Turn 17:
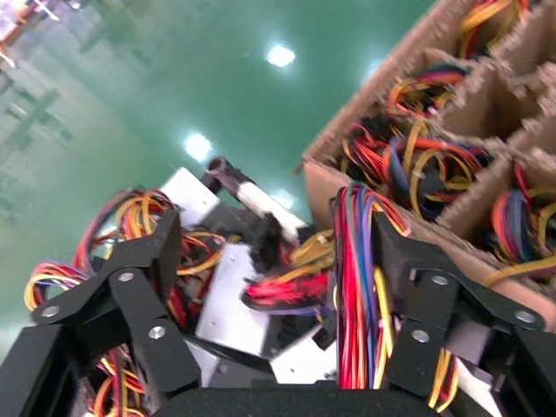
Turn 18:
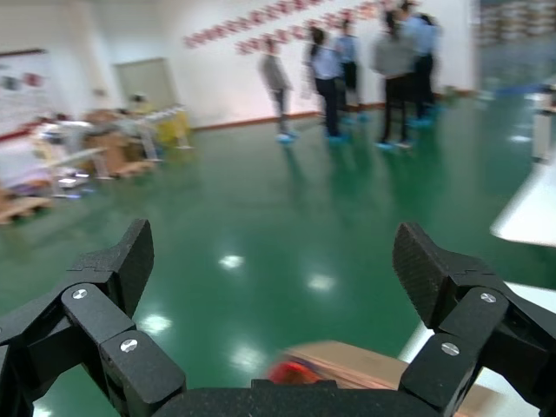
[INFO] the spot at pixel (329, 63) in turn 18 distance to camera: 467.4 cm
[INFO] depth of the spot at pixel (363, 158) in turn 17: 37.2 cm
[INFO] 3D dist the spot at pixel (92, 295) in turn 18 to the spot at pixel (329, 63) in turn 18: 495.7 cm
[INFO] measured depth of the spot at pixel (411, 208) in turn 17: 32.6 cm
